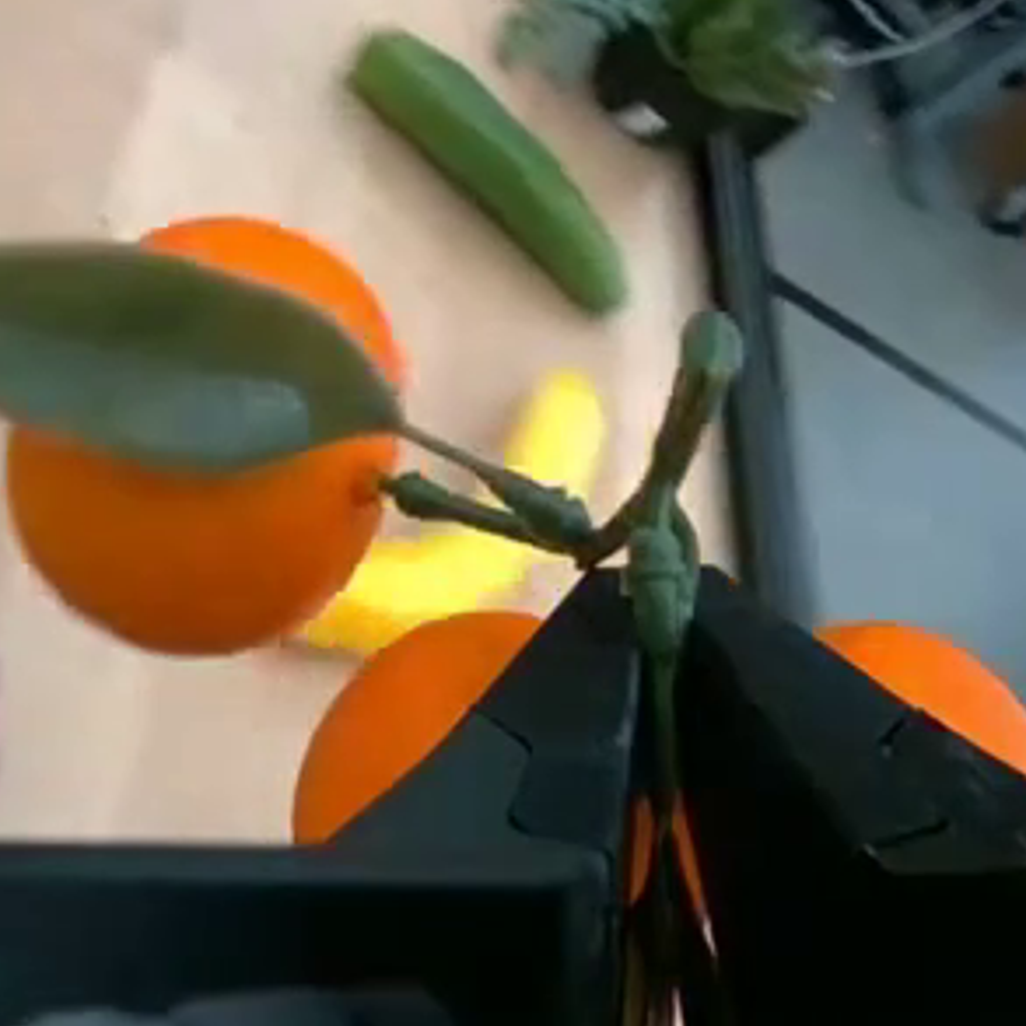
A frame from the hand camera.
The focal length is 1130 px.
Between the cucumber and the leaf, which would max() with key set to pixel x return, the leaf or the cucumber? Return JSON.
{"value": "the cucumber"}

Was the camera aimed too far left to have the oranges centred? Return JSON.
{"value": "no"}

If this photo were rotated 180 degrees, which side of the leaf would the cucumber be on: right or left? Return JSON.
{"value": "left"}

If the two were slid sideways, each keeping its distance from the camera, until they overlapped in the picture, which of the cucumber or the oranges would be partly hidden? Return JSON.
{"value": "the cucumber"}

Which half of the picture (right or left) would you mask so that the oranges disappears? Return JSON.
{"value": "left"}

